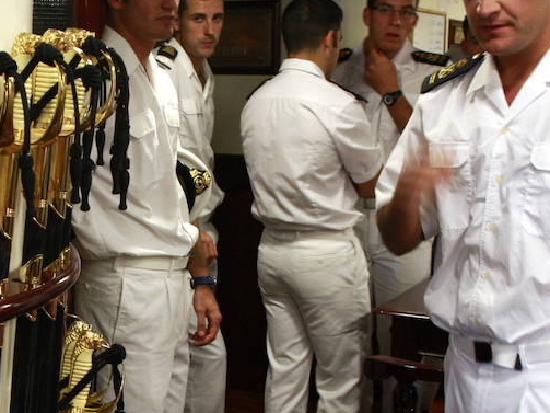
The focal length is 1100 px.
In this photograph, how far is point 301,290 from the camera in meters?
3.74

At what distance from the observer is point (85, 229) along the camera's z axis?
2511mm

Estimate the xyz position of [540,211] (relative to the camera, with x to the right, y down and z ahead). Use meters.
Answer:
(0.48, 0.01, 2.13)

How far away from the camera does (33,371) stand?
1401 mm

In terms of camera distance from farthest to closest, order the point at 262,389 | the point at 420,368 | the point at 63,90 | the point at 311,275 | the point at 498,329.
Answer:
the point at 262,389 > the point at 311,275 > the point at 420,368 > the point at 498,329 > the point at 63,90

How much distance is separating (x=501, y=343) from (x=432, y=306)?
0.69ft

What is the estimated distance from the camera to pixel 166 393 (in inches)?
105

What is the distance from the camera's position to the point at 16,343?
138cm

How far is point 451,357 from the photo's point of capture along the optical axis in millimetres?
2296

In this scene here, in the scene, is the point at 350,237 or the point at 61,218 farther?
the point at 350,237

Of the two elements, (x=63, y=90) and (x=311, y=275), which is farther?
(x=311, y=275)

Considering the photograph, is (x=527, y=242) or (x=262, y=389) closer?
(x=527, y=242)

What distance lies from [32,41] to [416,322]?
226 centimetres

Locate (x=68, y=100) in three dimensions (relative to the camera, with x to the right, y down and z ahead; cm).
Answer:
(-25, -13, 132)

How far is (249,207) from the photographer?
541 centimetres

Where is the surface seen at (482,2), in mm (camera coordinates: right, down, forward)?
(375, -374, 2149)

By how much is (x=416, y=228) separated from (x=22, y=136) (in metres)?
1.23

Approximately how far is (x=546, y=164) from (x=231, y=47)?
3.78m

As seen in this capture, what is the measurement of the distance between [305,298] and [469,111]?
5.08ft

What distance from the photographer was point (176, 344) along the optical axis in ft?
8.81

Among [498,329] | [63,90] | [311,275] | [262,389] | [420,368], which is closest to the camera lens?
[63,90]

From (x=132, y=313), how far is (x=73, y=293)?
0.50ft

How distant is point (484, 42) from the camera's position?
2185 millimetres
